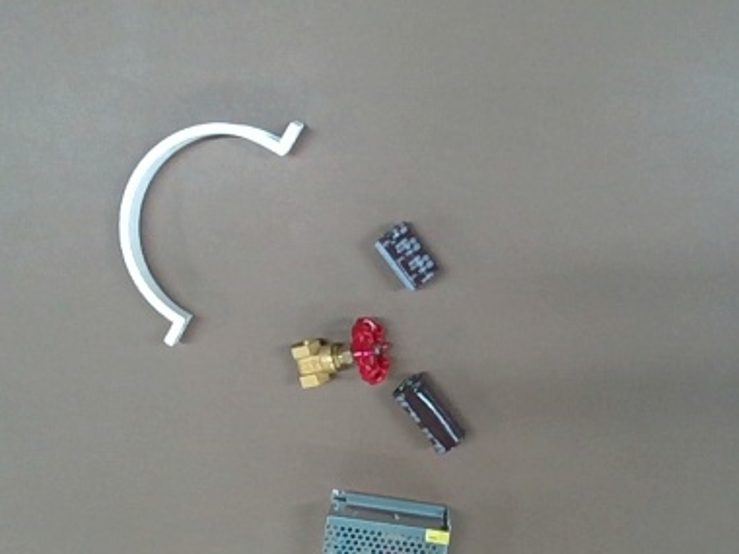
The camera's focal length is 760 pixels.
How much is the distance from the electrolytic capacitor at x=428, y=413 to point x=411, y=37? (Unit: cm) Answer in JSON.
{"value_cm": 28.7}
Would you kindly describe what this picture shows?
The picture shows a curved white bracket-like piece, a brass valve with a red handwheel, two dark components with pale markings, and part of a perforated metal case, all spread out on a plain brownish-grey surface.
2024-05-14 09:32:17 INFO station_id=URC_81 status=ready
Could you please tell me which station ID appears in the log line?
The station ID is URC_81.
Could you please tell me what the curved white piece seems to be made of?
It seems to be made of plastic.
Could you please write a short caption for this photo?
Assorted hardware and electronic parts lie on a plain brownish-grey surface.
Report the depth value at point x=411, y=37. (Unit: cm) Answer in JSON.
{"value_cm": 58.0}
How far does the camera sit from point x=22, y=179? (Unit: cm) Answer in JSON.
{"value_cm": 60.4}
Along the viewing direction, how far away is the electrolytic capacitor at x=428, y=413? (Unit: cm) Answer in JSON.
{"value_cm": 58.7}
